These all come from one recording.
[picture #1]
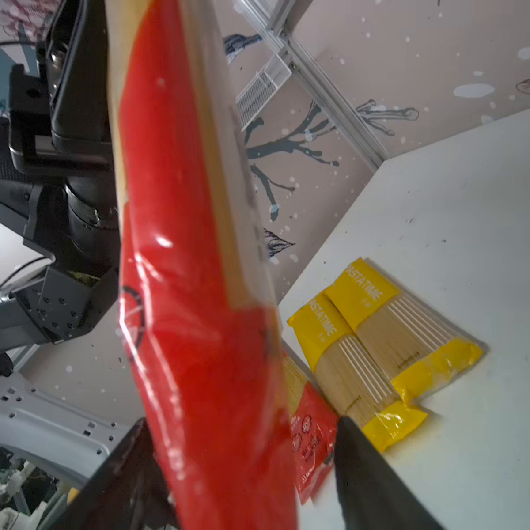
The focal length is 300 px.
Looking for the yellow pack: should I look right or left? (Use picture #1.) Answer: right
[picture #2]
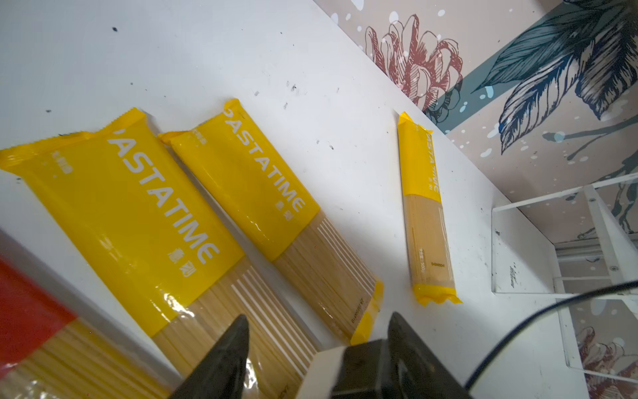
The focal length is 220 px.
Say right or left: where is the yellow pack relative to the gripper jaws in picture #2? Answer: left
